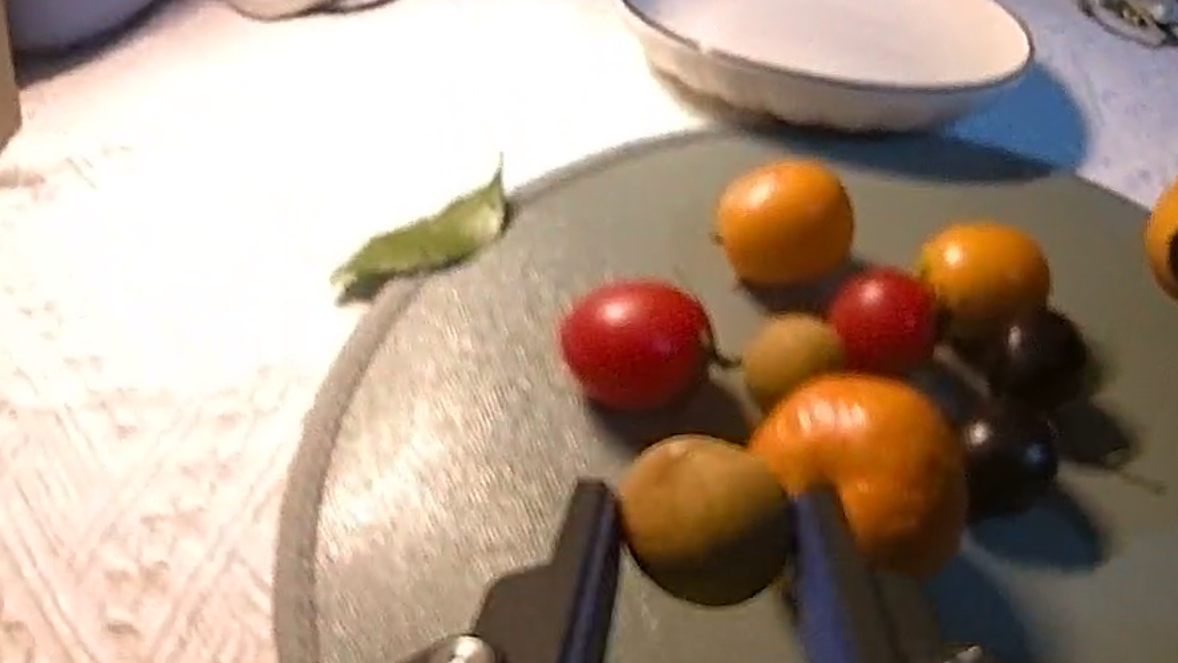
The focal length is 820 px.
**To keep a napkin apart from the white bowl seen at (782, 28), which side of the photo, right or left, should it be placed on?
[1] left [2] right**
1

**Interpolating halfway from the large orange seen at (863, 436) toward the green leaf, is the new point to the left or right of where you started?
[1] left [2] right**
1

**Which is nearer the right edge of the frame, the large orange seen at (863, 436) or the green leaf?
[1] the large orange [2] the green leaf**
1

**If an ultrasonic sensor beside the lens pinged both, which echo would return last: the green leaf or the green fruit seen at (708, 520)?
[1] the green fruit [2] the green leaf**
2

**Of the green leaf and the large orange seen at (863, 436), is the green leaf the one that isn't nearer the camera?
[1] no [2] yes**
2

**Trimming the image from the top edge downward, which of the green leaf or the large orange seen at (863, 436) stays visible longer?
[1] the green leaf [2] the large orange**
2

